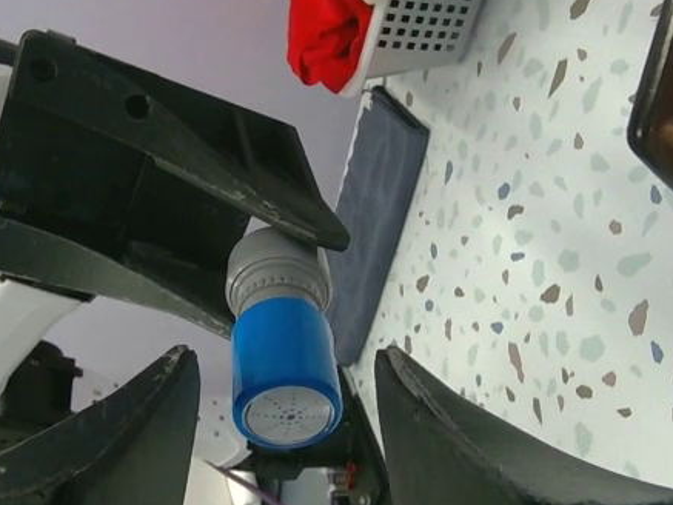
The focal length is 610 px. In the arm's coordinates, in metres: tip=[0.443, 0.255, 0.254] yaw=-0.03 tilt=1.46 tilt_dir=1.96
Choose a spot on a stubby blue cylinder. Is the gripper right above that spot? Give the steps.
Stubby blue cylinder: at (285, 376)
Where the gripper would land: (286, 343)
Offset right in the image ≈ 0.004 m
Offset up in the image ≈ -0.009 m
Image right, in the arm's axes = (cos(yaw), sin(yaw)) = (cos(-0.03), sin(-0.03)) = (1.000, -0.030)
Image up, in the arm's axes = (-sin(yaw), cos(yaw)) = (0.030, 1.000)
Move = offset right × image right + offset up × image up = 0.004 × (1.000, -0.030) + (-0.009) × (0.030, 1.000) = (0.004, -0.009) m
Goal = tip + move = (0.443, 0.255) + (0.004, -0.009) = (0.447, 0.246) m
Distance to move = √(0.004² + (-0.009)²) = 0.010 m
Lined up (within 0.02 m)? 0.010 < 0.02, so yes
